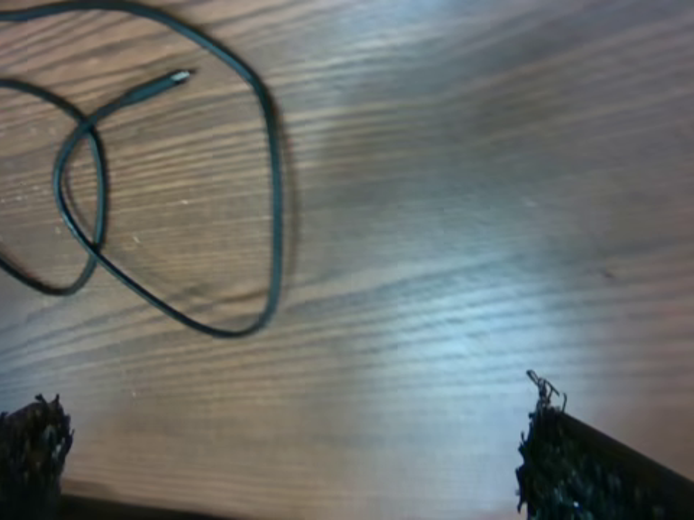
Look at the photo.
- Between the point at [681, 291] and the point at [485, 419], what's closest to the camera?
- The point at [681, 291].
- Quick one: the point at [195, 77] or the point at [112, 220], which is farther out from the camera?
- The point at [112, 220].
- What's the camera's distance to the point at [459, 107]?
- 18.2 cm.
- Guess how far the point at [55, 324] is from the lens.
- 29.8 cm.
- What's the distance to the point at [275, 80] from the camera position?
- 19.2 cm.
